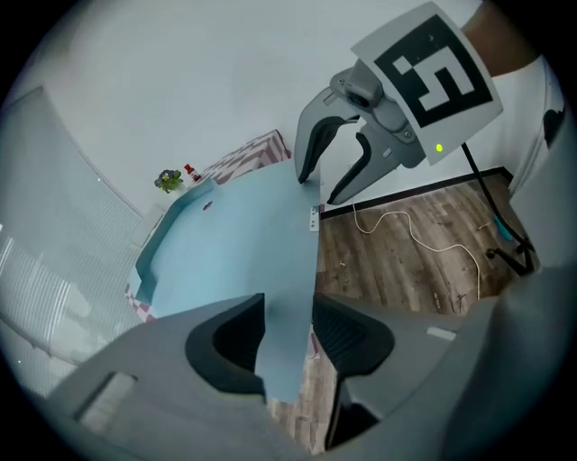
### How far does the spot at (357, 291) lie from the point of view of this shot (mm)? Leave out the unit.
709

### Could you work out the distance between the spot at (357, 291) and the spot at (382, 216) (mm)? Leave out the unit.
576

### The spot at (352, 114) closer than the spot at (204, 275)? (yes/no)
Yes

